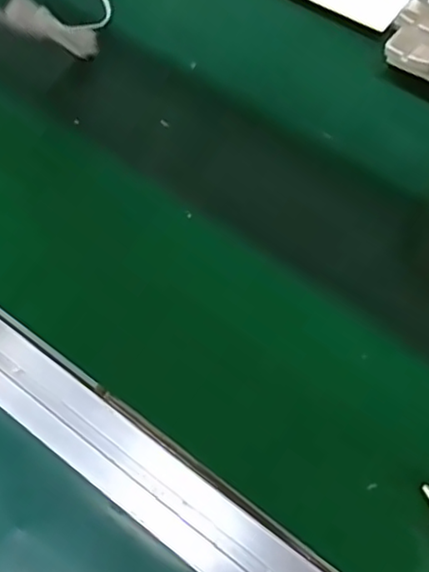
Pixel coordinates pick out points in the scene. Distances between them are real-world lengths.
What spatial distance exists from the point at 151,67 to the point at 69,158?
0.116 metres

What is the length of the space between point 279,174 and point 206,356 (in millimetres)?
211

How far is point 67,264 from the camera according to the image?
63.6 cm

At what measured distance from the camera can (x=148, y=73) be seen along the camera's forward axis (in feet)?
2.001

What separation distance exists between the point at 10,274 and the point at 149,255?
0.146 m

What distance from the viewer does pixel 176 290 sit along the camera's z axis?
0.695 m

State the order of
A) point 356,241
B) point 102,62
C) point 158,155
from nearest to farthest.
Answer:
point 102,62
point 158,155
point 356,241

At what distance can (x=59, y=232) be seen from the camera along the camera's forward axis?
2.039 feet

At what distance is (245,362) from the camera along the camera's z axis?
71.9 cm

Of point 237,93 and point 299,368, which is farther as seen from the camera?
point 299,368

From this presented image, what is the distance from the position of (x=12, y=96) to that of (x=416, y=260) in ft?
2.305

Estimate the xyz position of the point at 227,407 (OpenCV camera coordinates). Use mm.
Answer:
(14, 132, 717)

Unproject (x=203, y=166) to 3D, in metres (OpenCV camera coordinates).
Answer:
(-0.011, -0.125, 0.676)

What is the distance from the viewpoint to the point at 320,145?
2.310 feet

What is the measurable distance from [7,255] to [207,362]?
0.245m

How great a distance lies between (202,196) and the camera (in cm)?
68.4

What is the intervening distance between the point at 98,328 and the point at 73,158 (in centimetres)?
17.6

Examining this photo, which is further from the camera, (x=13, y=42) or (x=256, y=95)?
(x=256, y=95)

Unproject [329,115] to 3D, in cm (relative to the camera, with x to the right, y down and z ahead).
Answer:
(12.3, -18.2, 69.9)

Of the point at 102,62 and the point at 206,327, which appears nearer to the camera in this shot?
the point at 102,62

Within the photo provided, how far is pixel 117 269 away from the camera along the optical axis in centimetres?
66.6

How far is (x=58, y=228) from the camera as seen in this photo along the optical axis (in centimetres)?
61.9

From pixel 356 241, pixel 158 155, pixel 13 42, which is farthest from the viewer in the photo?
pixel 356 241
